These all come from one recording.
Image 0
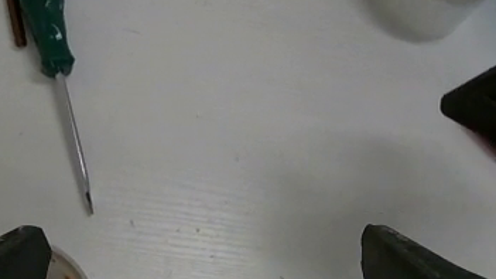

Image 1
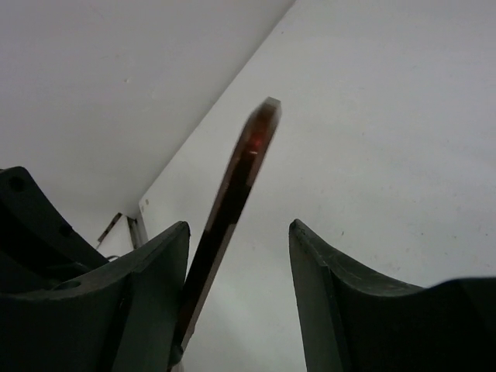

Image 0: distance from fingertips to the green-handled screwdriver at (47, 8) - 0.277 meters
